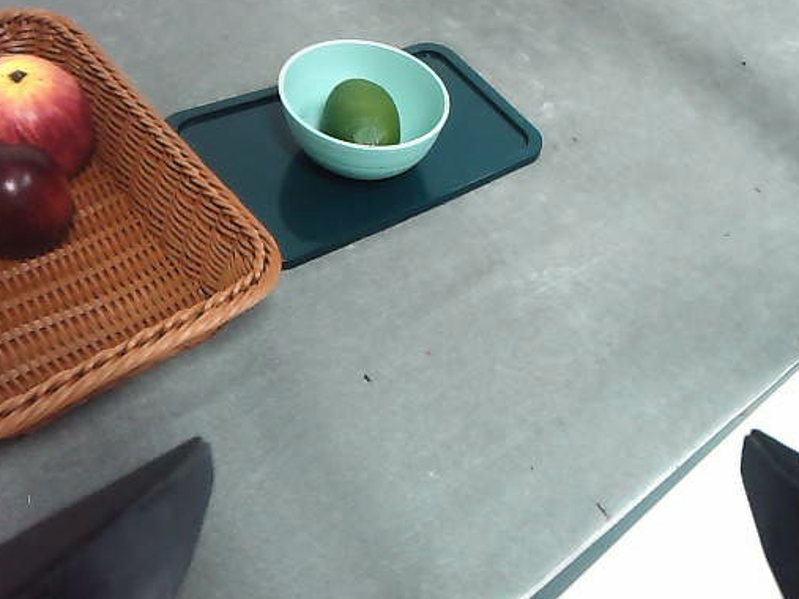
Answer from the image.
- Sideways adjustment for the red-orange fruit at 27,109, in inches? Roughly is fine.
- From here, 10 inches left.
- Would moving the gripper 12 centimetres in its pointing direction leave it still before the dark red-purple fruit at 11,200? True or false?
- True.
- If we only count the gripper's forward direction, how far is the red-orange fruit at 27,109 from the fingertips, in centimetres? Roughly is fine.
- That'd be 32 centimetres.
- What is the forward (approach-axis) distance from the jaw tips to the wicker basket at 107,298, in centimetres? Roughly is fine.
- 29 centimetres ahead.
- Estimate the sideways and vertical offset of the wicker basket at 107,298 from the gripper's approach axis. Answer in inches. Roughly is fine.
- It's 9 inches left and 3 inches down in the gripper's frame.
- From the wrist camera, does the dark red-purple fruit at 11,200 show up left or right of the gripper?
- My answer: left.
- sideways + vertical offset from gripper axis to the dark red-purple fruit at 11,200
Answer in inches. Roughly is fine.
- Shift 10 inches left and 1 inch down.
